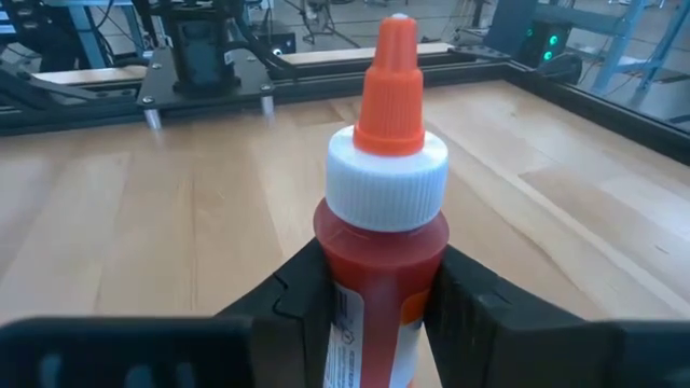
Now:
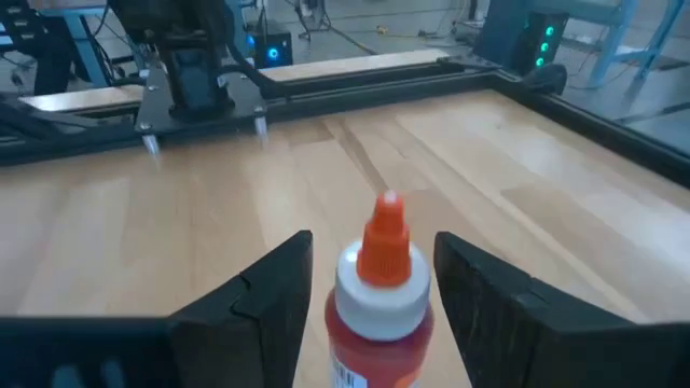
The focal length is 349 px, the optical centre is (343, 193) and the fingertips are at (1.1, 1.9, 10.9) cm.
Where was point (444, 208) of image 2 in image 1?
[461, 189]
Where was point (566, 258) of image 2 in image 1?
[590, 239]
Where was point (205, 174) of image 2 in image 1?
[208, 152]
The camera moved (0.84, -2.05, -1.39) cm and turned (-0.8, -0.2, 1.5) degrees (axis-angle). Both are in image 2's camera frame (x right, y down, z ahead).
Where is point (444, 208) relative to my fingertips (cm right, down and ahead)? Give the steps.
In image 1: (461, 189)
Lens distortion: small
Corrected for the turn = (461, 189) rotated by (0.8, 0.2, -1.5) degrees = (462, 181)
Parallax in y = 181 - 208 = -27 px
Pixels from centre = 181 - 193 = -12 px
Depth = (focal length * move down - pixels from centre * move ahead) / parallax = (349 * (-2.05) - (-12) * (-1.39)) / (-27) = (-715.45 - 16.68) / (-27) = -732.13 / (-27) = 27.1 cm
Right of the camera = (x - centre x) * depth / focal length = (444 - 343) * 27.1 / 349 = 7.8 cm
Down from the camera = (y - centre y) * depth / focal length = (208 - 193) * 27.1 / 349 = 1.2 cm
Offset = (right, down, depth) - fingertips = (7.8, 1.2, 27.1) - (1.1, 1.9, 10.9) = (6.7, -0.7, 16.2) cm
Would the fingertips close on that exact spot? no
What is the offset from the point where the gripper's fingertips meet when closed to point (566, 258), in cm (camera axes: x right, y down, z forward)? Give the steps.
In image 1: (590, 239)
Lens distortion: small
Corrected for the turn = (590, 239) rotated by (0.8, 0.2, -1.5) degrees = (592, 228)
Parallax in y = 228 - 258 = -30 px
Pixels from centre = 228 - 193 = 35 px
Depth = (focal length * move down - pixels from centre * move ahead) / parallax = (349 * (-2.05) - 35 * (-1.39)) / (-30) = (-715.45 - (-48.65)) / (-30) = -666.8 / (-30) = 22.2 cm
Right of the camera = (x - centre x) * depth / focal length = (566 - 343) * 22.2 / 349 = 14.2 cm
Down from the camera = (y - centre y) * depth / focal length = (258 - 193) * 22.2 / 349 = 4.1 cm
Offset = (right, down, depth) - fingertips = (14.2, 4.1, 22.2) - (1.1, 1.9, 10.9) = (13.1, 2.2, 11.3) cm
Would the fingertips close on that exact spot? no
